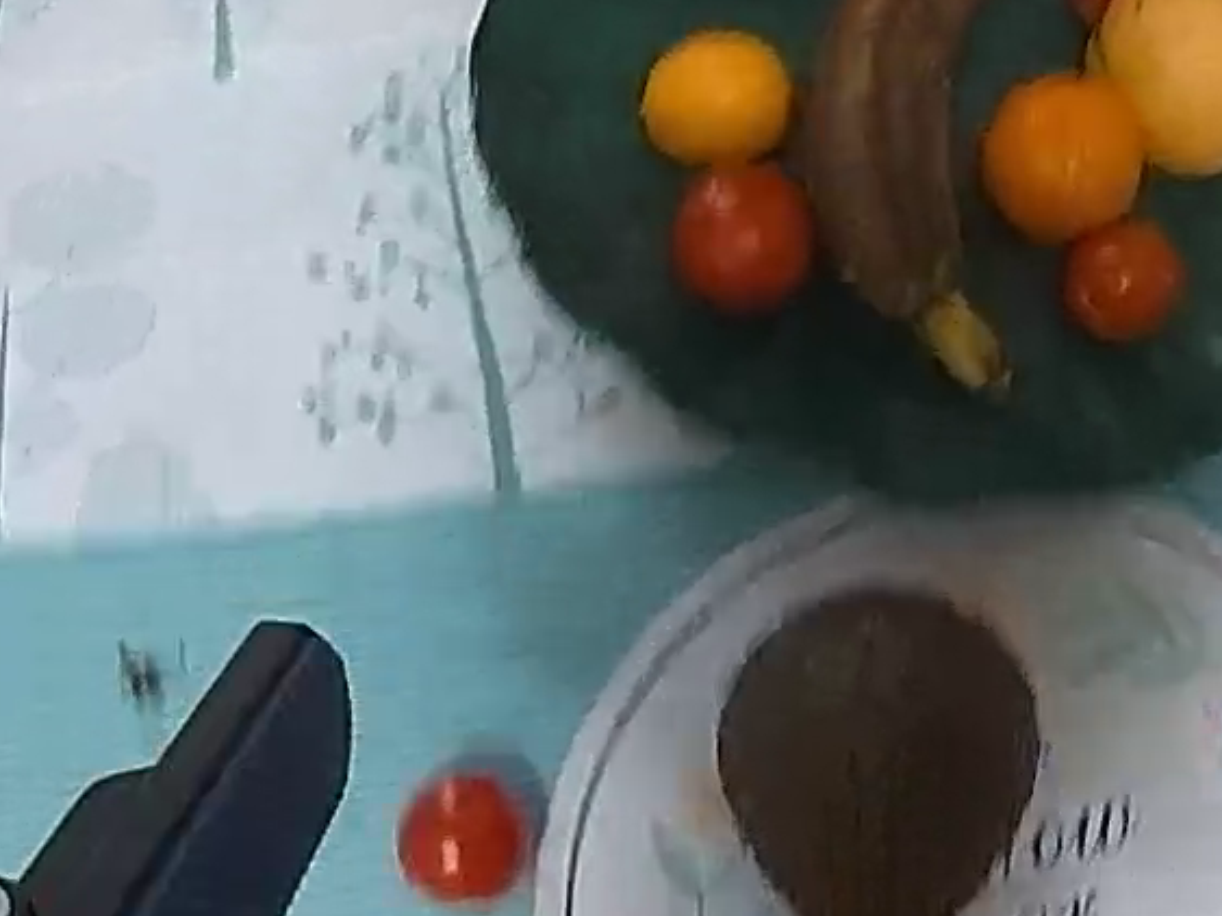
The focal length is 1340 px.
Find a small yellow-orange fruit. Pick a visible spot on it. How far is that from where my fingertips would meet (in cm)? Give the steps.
Where the fingertips would meet: pixel (771, 642), depth ≈ 13.1 cm
Small yellow-orange fruit: pixel (717, 94), depth ≈ 32.2 cm
Ahead = object depth - fingertip depth = 32.2 - 13.1 = 19.1 cm
Right of the fingertips ≈ -1.3 cm
Down from the fingertips ≈ -8.3 cm
Straight-line distance = sqrt(ahead^2 + right^2 + down^2) = sqrt(19.1^2 + (-1.3)^2 + (-8.3)^2) = 20.9 cm
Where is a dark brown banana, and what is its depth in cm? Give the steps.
Pixel: (890, 118)
Edge pixels: (807, 84), (957, 106)
Apparent size = sqrt((957 - 807)^2 + (106 - 84)^2) = 152 px
Physical size ≈ 3.7 cm
Depth = focal length * physical size / apparent size = 1340 * 3.7 / 152 = 32.6 cm
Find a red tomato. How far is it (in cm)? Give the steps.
Pixel: (739, 233)
Edge pixels: (735, 165), (747, 312)
Apparent size = sqrt((747 - 735)^2 + (312 - 165)^2) = 147 px
Physical size ≈ 3.4 cm
Depth = focal length * physical size / apparent size = 1340 * 3.4 / 147 = 31.0 cm
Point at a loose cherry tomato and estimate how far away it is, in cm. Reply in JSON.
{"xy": [459, 834], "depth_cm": 23.7}
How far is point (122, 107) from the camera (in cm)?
33.9
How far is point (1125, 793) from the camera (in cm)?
27.5
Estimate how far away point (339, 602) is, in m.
0.279
